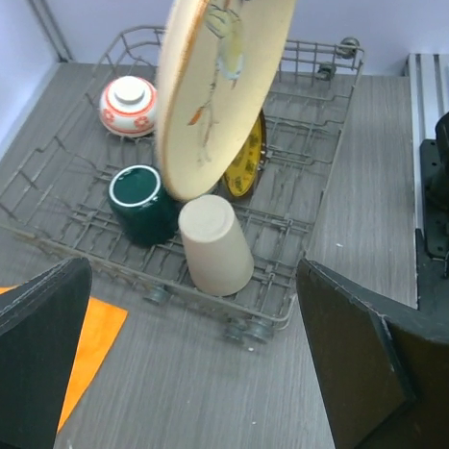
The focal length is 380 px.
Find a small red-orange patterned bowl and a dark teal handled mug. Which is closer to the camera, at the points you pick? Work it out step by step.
Small red-orange patterned bowl: at (129, 105), depth ≈ 61.8 cm
Dark teal handled mug: at (137, 194), depth ≈ 49.0 cm
Depths: 49.0 < 61.8
Closer: dark teal handled mug
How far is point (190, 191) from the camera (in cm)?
26.0
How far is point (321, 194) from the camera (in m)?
0.559
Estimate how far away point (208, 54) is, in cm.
22.7
